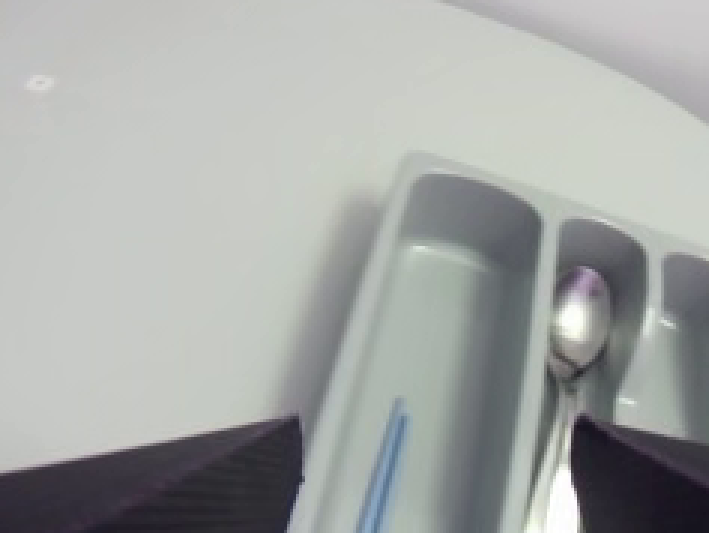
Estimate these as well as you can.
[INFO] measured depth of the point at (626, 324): 0.35 meters
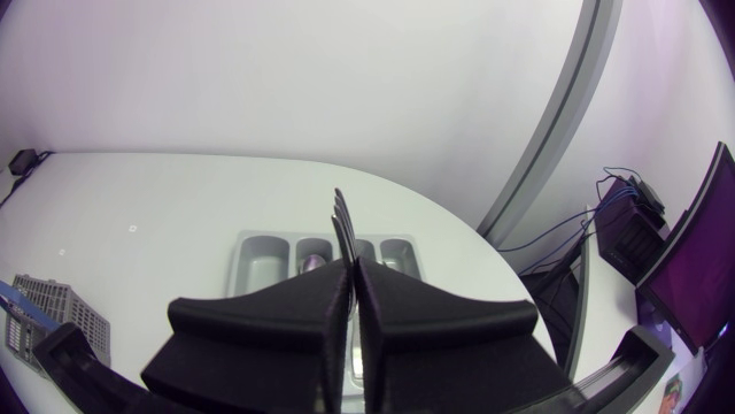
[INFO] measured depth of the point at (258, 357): 0.04 meters
